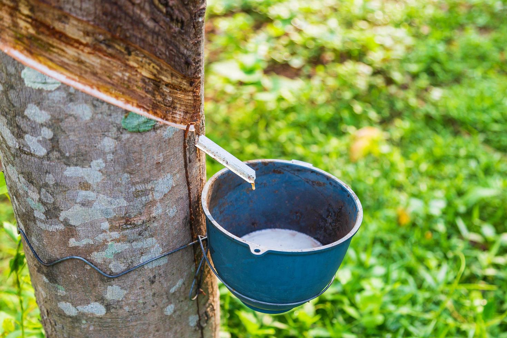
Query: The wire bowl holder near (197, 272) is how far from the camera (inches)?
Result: 23.8 inches.
